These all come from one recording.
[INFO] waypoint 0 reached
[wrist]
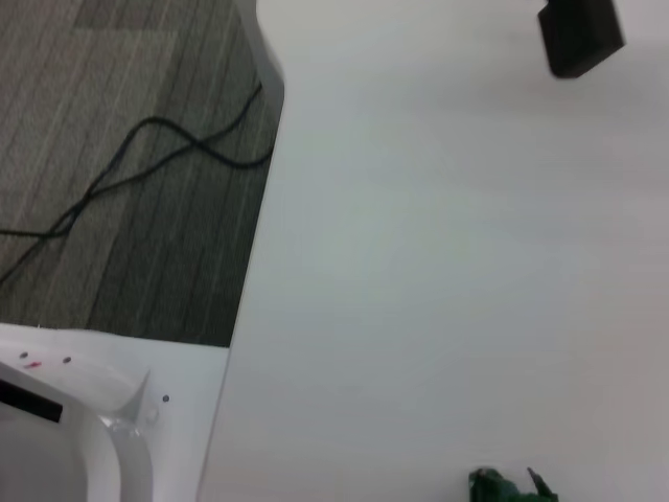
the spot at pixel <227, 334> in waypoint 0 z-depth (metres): 1.01
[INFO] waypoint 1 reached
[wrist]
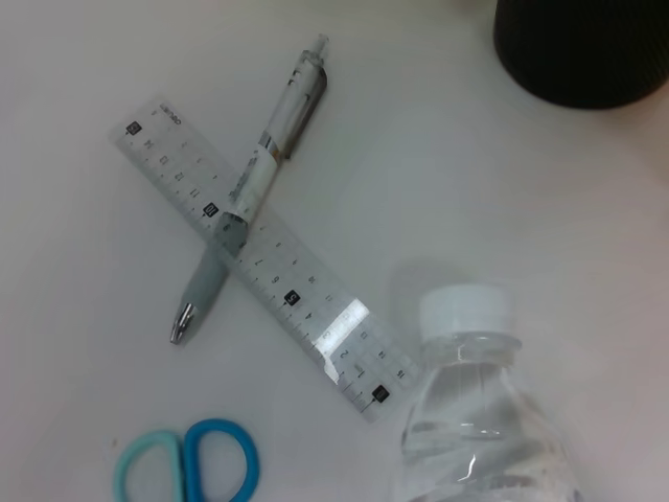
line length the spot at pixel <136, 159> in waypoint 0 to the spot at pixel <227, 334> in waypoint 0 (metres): 0.39
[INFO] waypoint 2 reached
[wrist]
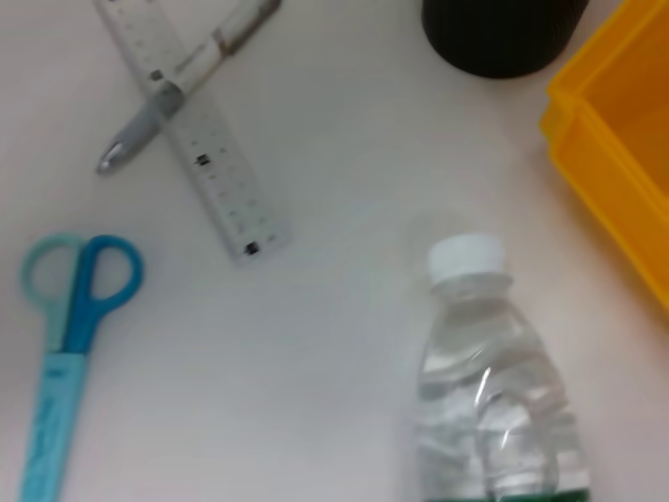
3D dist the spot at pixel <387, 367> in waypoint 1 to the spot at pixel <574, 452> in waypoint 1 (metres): 0.07
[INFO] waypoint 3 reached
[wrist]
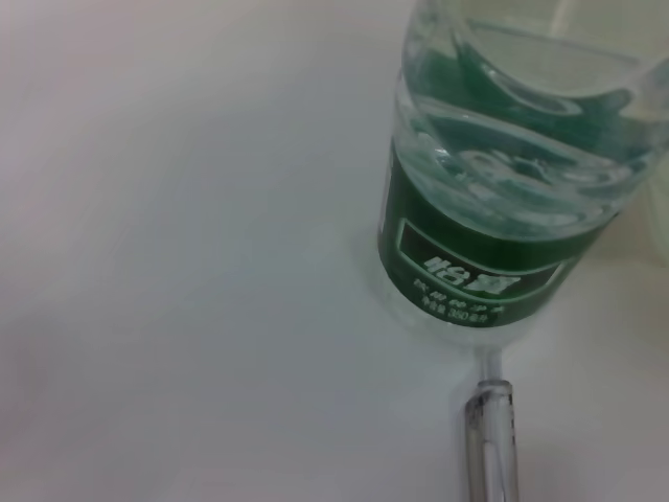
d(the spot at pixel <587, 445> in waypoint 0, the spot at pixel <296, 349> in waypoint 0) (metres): 0.10
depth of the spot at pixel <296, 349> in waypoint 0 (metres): 0.23
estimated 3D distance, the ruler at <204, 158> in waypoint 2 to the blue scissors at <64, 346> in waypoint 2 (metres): 0.11
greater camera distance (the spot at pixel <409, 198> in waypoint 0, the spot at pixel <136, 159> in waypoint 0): spot at pixel <136, 159> in waypoint 0
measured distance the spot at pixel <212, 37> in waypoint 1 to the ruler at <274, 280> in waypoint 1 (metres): 0.12
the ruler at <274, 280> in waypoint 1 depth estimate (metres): 0.25
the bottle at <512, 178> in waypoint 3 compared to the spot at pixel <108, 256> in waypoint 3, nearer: bottle at <512, 178> in waypoint 3
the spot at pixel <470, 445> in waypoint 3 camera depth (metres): 0.20
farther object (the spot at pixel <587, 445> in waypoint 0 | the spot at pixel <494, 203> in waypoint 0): spot at pixel <494, 203> in waypoint 0
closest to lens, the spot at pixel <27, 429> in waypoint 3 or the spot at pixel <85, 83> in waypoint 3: spot at pixel <27, 429> in waypoint 3
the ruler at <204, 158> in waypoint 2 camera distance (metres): 0.30
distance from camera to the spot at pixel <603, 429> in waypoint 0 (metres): 0.21
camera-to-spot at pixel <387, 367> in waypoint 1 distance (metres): 0.24
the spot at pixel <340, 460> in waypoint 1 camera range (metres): 0.23
